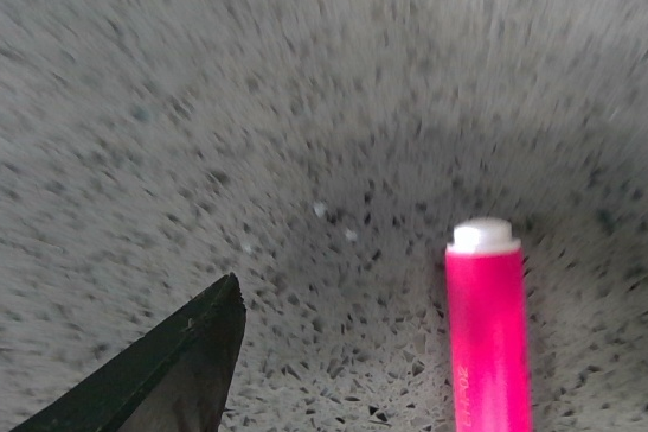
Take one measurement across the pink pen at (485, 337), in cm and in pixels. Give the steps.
True size ≈ 1.4 cm
Edge pixels: (450, 340), (526, 335)
Apparent size = sqrt((526 - 450)^2 + (340 - 335)^2) = 76 px
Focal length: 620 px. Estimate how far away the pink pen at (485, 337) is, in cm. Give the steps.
Distance from the camera = focal length * true size / apparent size = 620 * 1.4 / 76 = 11.4 cm
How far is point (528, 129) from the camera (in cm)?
11.8
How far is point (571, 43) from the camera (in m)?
0.118
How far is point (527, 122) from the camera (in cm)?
11.8
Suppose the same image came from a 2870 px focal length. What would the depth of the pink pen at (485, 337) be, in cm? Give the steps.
Distance from the camera = focal length * true size / apparent size = 2870 * 1.4 / 76 = 52.9 cm
